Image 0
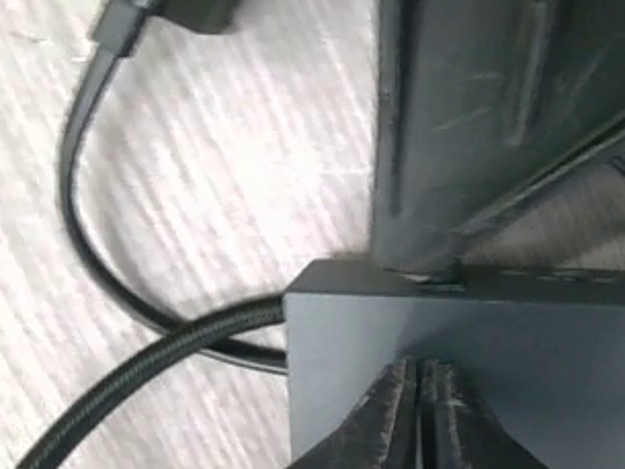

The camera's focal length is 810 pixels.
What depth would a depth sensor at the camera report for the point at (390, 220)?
I'd say 14.1 cm.
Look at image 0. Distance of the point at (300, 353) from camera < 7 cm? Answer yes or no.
no
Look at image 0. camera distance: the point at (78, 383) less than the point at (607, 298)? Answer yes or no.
no
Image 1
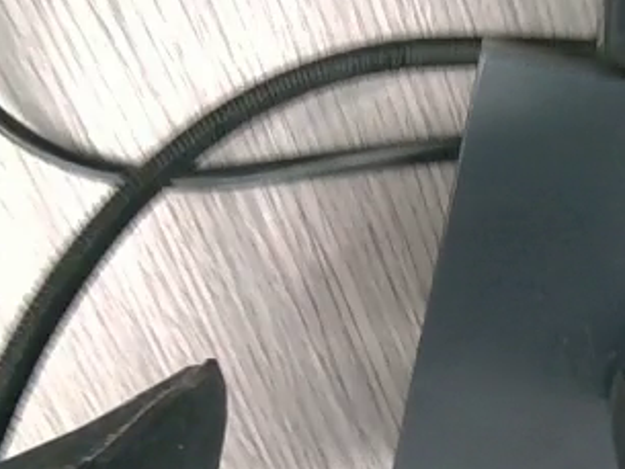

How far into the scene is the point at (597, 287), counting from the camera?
Approximately 14.8 cm.
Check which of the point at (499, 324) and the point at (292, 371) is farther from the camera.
The farther one is the point at (292, 371).
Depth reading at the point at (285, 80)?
I'd say 16.4 cm.
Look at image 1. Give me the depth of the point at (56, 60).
It's 17.3 cm away.
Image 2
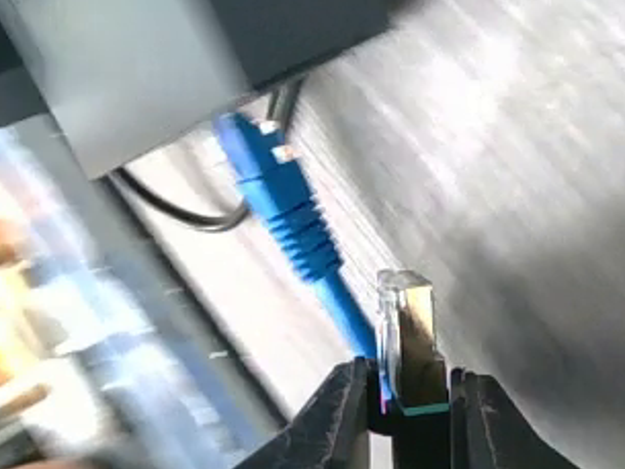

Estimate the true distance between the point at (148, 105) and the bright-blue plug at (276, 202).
Estimated: 2.8 cm.
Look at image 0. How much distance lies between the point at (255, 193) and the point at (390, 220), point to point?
Around 4.4 cm.
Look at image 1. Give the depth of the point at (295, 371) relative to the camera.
18.4 cm or so.
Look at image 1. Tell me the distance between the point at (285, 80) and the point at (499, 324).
I get 6.4 cm.
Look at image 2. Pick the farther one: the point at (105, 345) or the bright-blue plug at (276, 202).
That's the point at (105, 345).
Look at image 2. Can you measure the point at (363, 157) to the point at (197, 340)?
Straight line: 25.6 cm.
